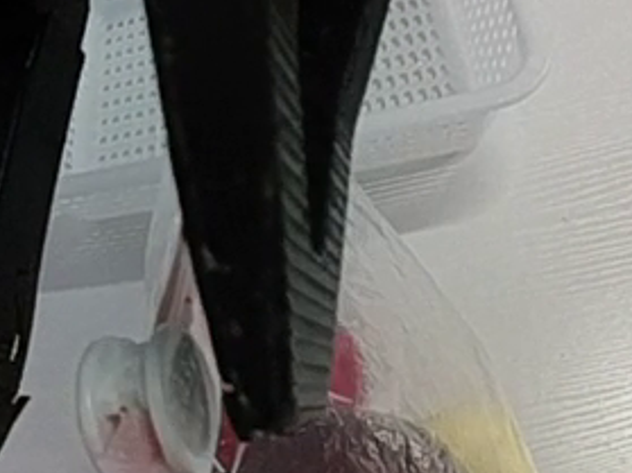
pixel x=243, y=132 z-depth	5.6 centimeters
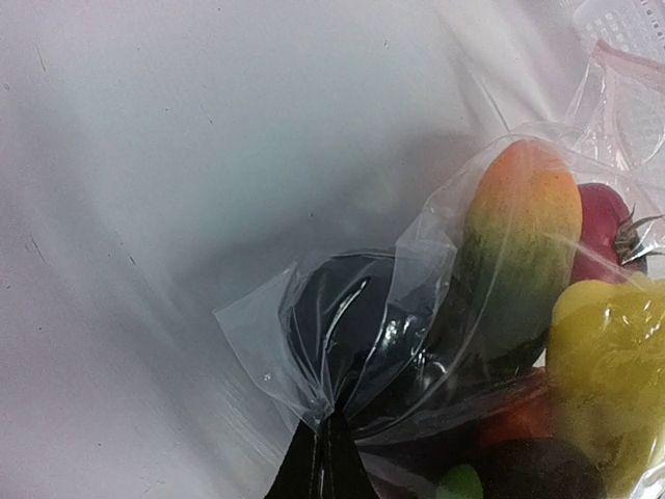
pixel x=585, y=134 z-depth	23.3 centimeters
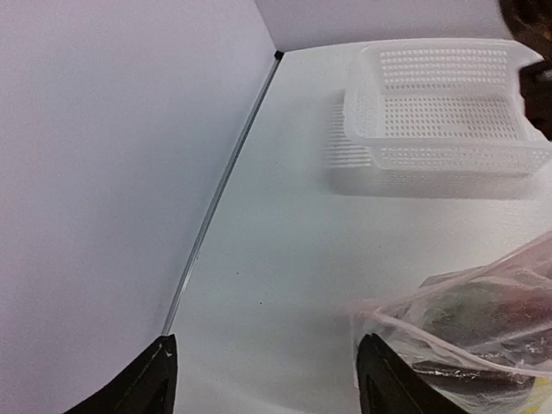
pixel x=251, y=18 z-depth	68.2 centimeters
